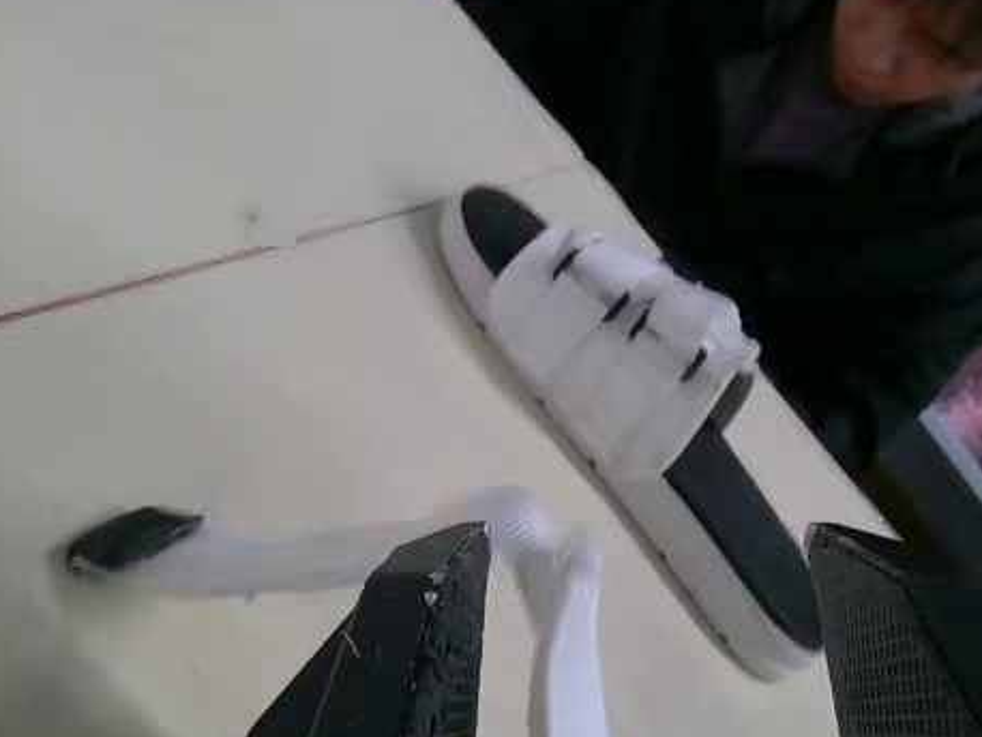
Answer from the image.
Width of the white woven strap located at (629, 348) please. Answer in cm. Reply in plain English.
=> The real-world width of the white woven strap located at (629, 348) is close to 10.8 cm.
Estimate the distance from the camera to the white woven strap located at (629, 348). Answer in cm. Reply in plain English.
=> In camera coordinates, the white woven strap located at (629, 348) has a depth of 36.1 cm.
